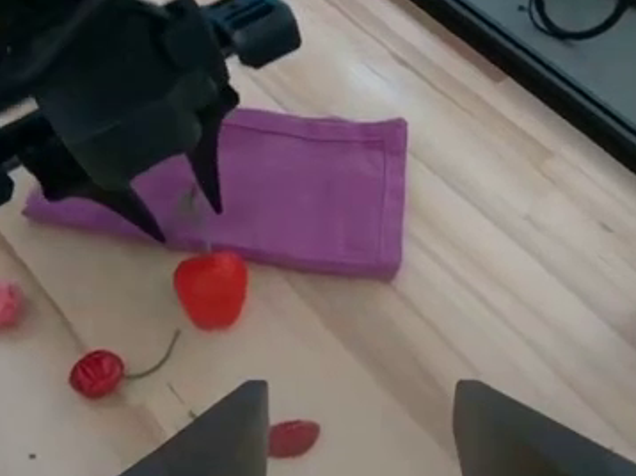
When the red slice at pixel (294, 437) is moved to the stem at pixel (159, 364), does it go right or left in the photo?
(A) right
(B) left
(B)
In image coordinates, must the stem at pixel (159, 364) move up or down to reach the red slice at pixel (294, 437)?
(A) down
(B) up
(A)
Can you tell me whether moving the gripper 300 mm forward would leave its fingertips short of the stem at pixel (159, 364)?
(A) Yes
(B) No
(B)
